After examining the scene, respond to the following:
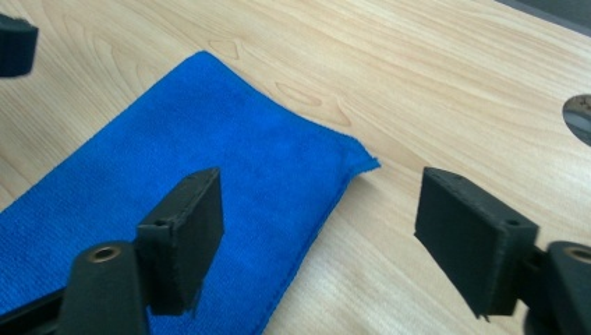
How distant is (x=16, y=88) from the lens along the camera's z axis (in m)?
0.212

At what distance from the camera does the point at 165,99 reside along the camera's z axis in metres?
0.193

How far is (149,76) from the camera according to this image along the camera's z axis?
218 millimetres

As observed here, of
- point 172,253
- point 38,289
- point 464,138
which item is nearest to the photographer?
point 172,253

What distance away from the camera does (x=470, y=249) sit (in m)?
0.075

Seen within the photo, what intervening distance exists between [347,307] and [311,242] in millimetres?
36

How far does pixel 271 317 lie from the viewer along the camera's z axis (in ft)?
0.478

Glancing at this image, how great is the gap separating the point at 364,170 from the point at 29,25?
0.154m

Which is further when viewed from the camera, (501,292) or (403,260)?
(403,260)

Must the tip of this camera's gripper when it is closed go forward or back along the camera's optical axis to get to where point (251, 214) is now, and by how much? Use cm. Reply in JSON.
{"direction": "forward", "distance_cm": 5.6}

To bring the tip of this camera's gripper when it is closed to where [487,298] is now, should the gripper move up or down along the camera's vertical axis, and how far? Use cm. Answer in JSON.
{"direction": "down", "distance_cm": 2.4}

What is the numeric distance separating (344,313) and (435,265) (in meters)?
0.054

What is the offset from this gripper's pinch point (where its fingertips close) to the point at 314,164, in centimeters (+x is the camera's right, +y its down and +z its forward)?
(0.2, -0.8, 6.2)

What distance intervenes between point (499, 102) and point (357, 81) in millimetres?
99

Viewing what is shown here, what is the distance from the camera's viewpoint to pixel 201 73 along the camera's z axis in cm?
19.9

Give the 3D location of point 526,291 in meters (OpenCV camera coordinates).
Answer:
(0.052, 0.028, 0.067)

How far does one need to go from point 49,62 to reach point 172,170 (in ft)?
0.471

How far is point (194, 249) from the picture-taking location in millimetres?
75

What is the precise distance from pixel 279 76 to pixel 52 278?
0.178 m

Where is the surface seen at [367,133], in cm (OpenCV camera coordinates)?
(4.7, -2.2, 19.6)

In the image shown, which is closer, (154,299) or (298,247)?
(154,299)

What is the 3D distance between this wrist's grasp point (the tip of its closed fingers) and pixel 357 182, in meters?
0.073

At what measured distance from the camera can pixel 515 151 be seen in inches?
7.50

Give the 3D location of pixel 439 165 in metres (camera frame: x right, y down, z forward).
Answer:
(0.089, -0.001, 0.186)

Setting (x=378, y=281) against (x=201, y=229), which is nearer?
(x=201, y=229)

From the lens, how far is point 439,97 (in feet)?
0.692

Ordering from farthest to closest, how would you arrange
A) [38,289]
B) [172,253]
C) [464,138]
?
[464,138] → [38,289] → [172,253]
